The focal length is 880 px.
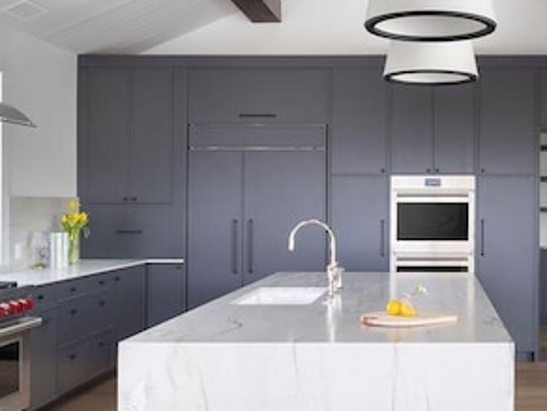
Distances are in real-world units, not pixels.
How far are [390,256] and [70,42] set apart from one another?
9.85ft

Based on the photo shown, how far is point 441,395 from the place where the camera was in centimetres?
271

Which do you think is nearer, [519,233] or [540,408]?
[540,408]

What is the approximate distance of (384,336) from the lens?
2.86m

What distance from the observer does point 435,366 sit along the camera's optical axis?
2.71 metres

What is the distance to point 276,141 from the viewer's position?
7193 millimetres

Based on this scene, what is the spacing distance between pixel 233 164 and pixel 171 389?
4527 millimetres

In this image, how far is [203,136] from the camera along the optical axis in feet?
23.8

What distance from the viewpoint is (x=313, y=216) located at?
7.08m

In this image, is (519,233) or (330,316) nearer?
(330,316)

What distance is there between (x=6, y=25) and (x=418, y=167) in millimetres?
3249

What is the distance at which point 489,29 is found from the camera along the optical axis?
3045mm

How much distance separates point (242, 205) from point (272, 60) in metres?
1.21

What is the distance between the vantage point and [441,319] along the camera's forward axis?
10.3 feet

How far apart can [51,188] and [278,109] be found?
6.16ft

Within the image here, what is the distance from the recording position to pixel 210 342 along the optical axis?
2778 mm

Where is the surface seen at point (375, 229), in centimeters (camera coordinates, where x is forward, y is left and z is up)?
(708, -83, -20)

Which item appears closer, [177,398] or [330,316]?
[177,398]

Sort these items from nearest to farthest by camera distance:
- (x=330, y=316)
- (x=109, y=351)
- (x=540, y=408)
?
(x=330, y=316) → (x=540, y=408) → (x=109, y=351)

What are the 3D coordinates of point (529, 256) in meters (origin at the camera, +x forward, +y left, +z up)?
(6.93, -2.06, -0.41)

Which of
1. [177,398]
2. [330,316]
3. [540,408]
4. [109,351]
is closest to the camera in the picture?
[177,398]

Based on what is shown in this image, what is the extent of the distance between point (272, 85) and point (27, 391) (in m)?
3.34

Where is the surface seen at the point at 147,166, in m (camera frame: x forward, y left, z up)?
(7.29, 1.02, 0.32)
